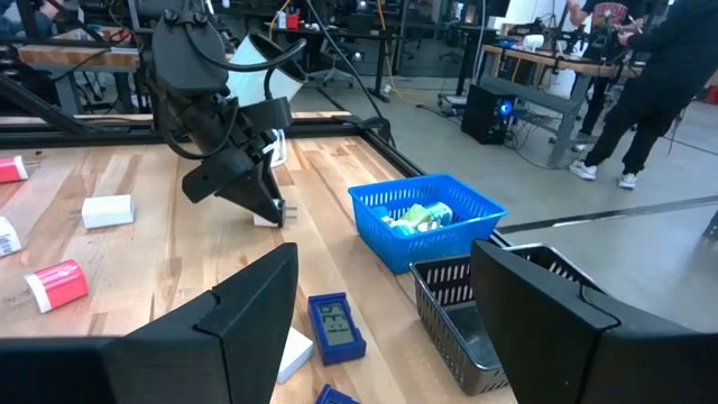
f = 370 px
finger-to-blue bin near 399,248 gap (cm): 25.9
